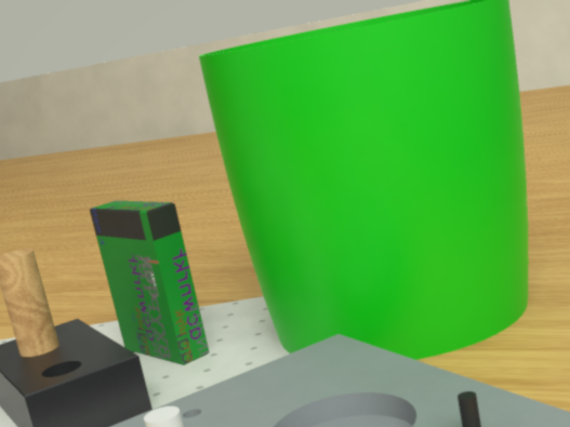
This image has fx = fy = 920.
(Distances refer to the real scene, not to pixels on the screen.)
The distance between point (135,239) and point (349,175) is 4.3 inches.
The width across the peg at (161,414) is 0.4 inches.
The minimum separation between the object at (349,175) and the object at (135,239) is 0.9 inches.
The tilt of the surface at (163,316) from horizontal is 90°.
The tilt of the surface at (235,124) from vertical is 1°.
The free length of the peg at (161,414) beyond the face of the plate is 0.7 inches.
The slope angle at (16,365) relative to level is 0°.
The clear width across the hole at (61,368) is 0.6 inches.
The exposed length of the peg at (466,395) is 0.5 inches.
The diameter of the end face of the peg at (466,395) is 0.2 inches.
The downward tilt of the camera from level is 12°.
